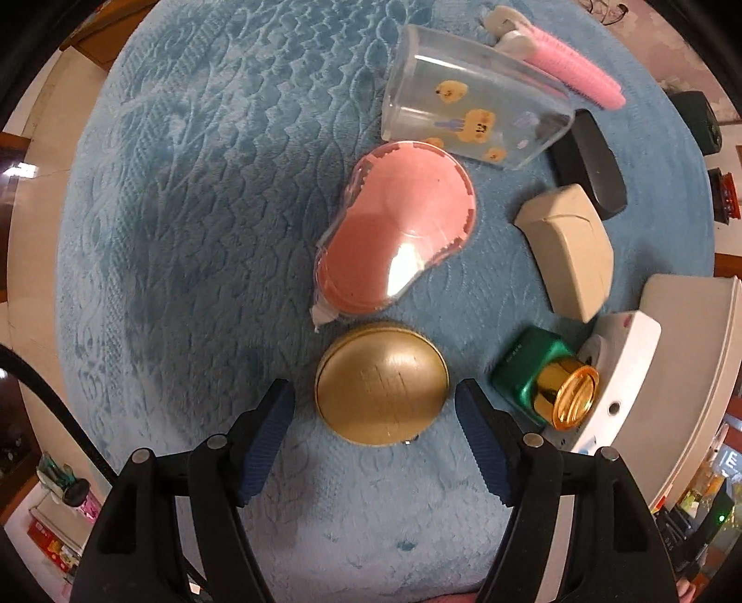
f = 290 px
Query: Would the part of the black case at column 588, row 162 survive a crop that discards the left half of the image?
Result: yes
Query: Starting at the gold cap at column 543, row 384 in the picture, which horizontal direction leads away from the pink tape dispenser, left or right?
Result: right
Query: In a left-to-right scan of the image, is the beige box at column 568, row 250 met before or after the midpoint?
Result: after
